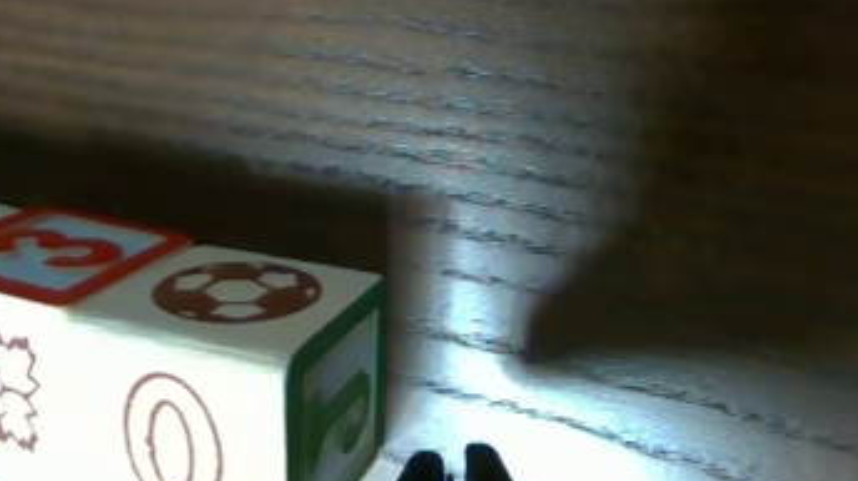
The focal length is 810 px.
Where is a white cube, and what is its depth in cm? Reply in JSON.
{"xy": [233, 407], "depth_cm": 9.0}
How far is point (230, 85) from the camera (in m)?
0.114
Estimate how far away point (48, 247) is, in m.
0.112
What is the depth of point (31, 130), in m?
0.127
